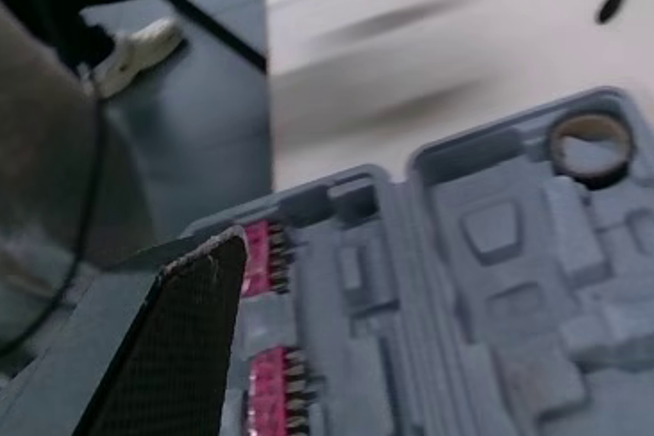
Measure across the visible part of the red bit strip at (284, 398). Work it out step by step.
Physical span ≈ 2.4 cm
Edge pixels: (249, 399), (305, 398)
Apparent span = √((305 − 249)² + (399 − 398)²) = 56 px
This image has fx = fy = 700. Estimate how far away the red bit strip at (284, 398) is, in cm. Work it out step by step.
Distance from the camera = focal length × physical span ÷ apparent span = 700 × 2.4 ÷ 56 = 30.0 cm
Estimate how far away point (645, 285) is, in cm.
30.0
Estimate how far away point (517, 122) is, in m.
0.36
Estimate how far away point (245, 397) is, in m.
0.31
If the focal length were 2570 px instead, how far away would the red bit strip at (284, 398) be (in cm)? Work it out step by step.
Distance from the camera = focal length × physical span ÷ apparent span = 2570 × 2.4 ÷ 56 = 110.1 cm
